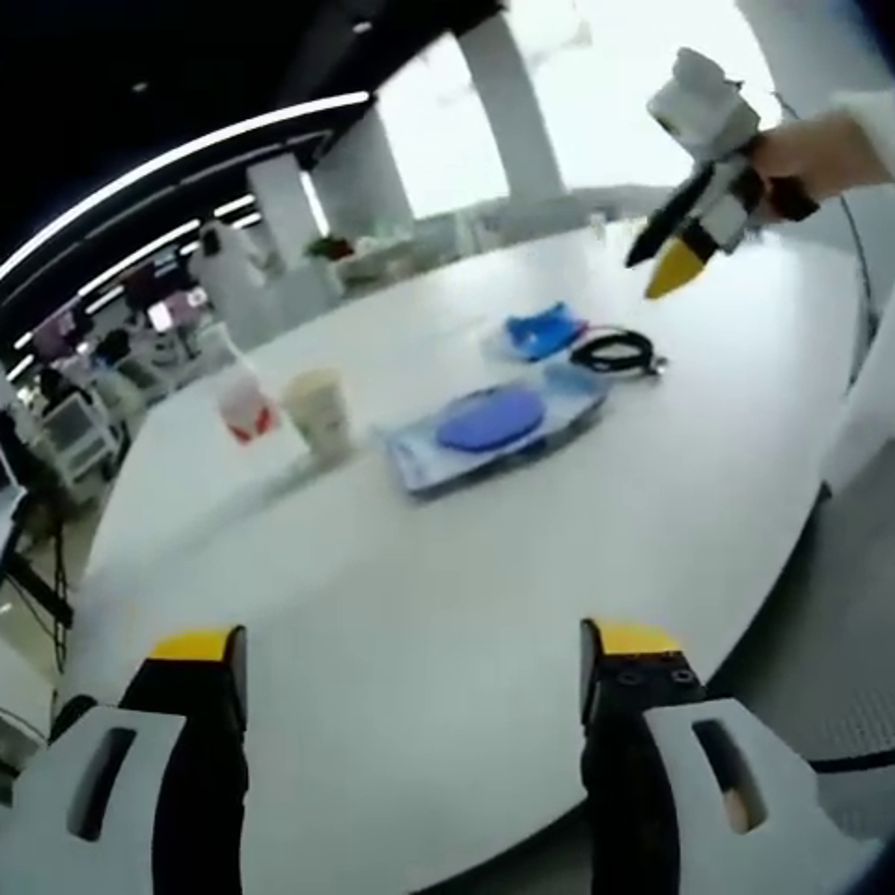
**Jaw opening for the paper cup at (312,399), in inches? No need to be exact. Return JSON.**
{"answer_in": 2}

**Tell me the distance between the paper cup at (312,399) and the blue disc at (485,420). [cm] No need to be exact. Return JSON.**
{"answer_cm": 17}

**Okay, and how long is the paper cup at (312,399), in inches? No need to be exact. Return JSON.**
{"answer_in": 4}

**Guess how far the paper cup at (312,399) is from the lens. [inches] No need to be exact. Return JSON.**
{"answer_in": 15}

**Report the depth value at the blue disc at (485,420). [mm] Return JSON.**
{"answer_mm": 362}

